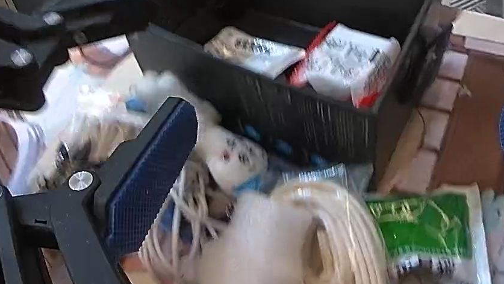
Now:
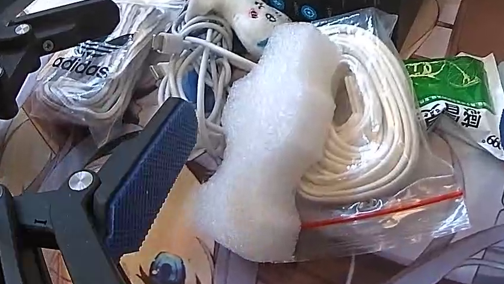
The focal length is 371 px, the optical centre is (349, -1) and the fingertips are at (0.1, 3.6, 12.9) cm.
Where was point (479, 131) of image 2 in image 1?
[454, 280]
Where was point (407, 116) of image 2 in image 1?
[376, 279]
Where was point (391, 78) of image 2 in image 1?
[361, 242]
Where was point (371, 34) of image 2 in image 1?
[344, 191]
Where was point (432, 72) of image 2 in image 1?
[410, 213]
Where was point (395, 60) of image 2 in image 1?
[368, 218]
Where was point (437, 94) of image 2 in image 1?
[412, 243]
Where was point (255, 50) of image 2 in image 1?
[229, 191]
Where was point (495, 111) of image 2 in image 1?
[473, 253]
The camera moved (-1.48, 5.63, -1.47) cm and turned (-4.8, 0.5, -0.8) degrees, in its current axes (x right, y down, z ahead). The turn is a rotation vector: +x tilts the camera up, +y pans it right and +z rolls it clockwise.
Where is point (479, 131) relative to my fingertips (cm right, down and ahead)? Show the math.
Same point in image 1: (454, 280)
Lens distortion: too large to triangulate
Depth ≈ 15.3 cm
Right of the camera ≈ 5.9 cm
Down from the camera ≈ 5.9 cm
Offset = (right, down, depth) - fingertips = (5.9, 5.9, 15.3) - (0.1, 3.6, 12.9) = (5.8, 2.3, 2.4) cm
If I closed now, would that point be between the fingertips? no
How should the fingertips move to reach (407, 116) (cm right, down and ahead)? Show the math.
Same point in image 1: (376, 279)
Lens distortion: too large to triangulate
Depth ≈ 14.2 cm
Right of the camera = (x - centre x) * depth / focal length = (407 - 349) * 14.2 / 371 = 2.2 cm
Down from the camera = (y - centre y) * depth / focal length = (116 - (-1)) * 14.2 / 371 = 4.5 cm
Offset = (right, down, depth) - fingertips = (2.2, 4.5, 14.2) - (0.1, 3.6, 12.9) = (2.1, 0.9, 1.3) cm
If I closed now, would that point be between the fingertips? maybe
